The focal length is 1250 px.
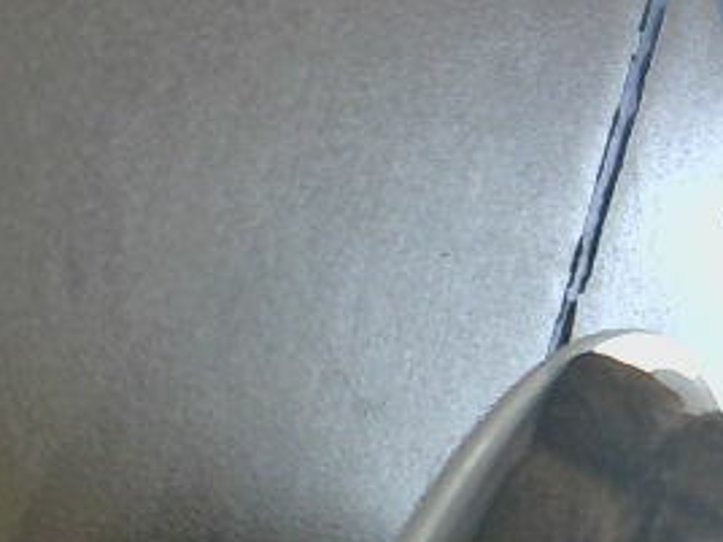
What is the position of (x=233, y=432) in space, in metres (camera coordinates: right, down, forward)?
(-0.018, 0.023, 0.175)

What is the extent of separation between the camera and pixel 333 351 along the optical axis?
0.195 meters

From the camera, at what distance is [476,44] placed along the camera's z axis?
226mm

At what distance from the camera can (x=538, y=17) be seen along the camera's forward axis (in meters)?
0.246

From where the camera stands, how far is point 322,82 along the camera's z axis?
187 mm

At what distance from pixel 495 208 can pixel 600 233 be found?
1.99 inches

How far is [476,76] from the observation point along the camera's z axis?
0.227m

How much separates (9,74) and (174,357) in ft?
0.148

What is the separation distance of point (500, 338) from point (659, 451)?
0.079 m

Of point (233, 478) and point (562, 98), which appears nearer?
point (233, 478)

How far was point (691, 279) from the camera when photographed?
0.335 meters

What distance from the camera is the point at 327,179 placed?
0.190 metres

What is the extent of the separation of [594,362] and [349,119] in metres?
0.052

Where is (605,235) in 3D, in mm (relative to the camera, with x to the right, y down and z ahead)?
(52, -7, 284)

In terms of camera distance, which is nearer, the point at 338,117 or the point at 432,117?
the point at 338,117

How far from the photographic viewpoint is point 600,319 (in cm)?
28.5

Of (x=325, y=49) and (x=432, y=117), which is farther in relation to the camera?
(x=432, y=117)

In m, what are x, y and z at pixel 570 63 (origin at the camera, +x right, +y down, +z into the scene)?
(0.041, -0.041, 0.260)

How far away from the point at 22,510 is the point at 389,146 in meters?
0.090

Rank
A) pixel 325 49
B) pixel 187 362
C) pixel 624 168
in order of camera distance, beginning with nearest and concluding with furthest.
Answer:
pixel 187 362
pixel 325 49
pixel 624 168

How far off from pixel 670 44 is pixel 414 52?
4.62 inches

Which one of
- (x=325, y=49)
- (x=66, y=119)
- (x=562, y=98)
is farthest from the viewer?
(x=562, y=98)

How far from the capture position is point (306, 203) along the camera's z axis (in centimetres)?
18.6
